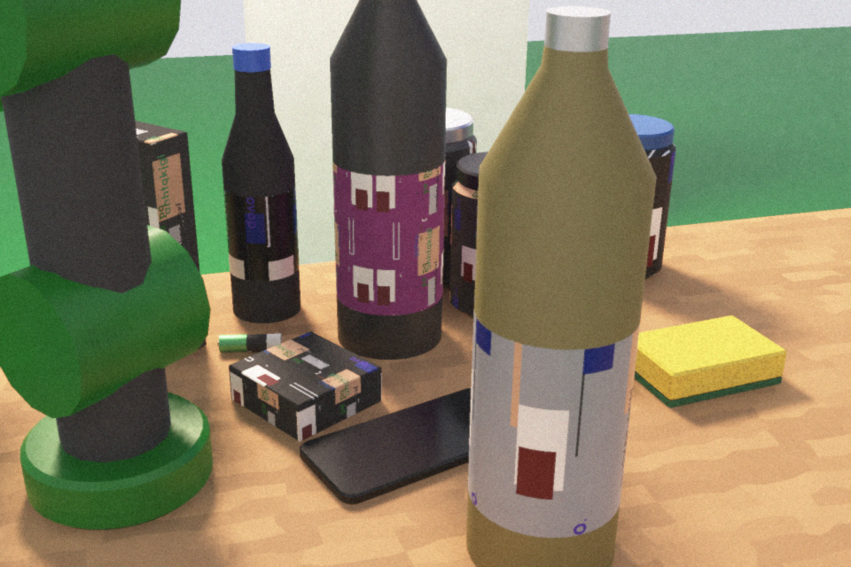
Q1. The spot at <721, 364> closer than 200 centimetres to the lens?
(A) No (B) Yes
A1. (B)

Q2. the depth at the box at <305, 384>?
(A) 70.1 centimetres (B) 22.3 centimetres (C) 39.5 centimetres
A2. (A)

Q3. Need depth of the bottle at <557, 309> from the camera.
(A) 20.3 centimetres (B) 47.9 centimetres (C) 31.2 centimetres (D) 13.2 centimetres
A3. (B)

